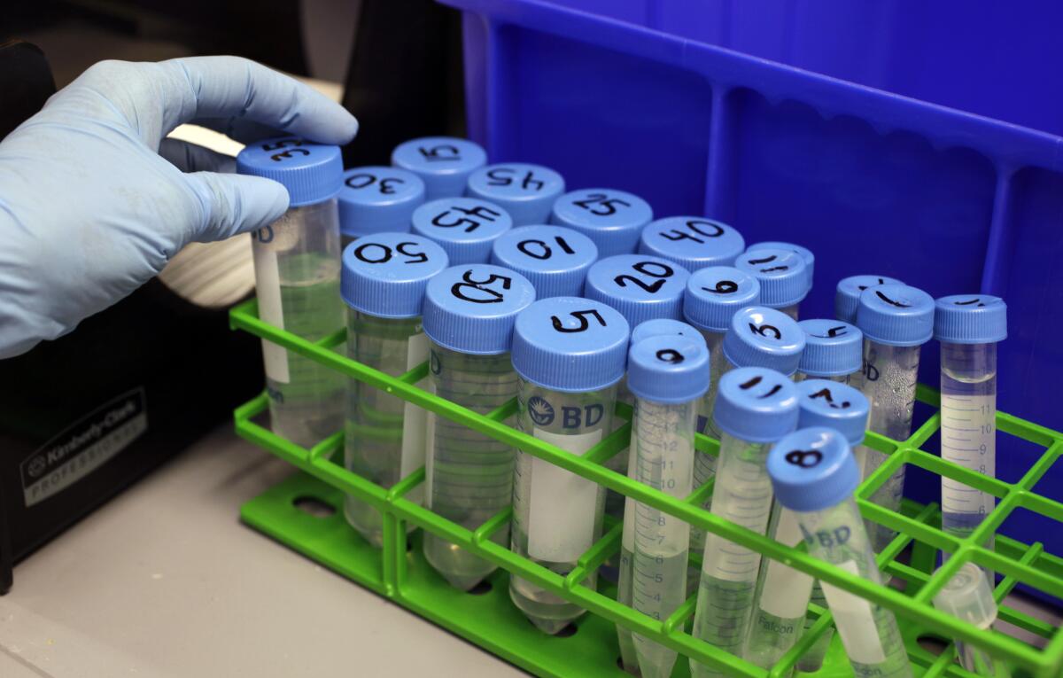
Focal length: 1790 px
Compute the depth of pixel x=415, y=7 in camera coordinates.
about 26.4 in

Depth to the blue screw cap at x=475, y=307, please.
about 21.2 in

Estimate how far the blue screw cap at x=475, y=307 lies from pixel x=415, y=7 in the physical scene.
about 7.0 in

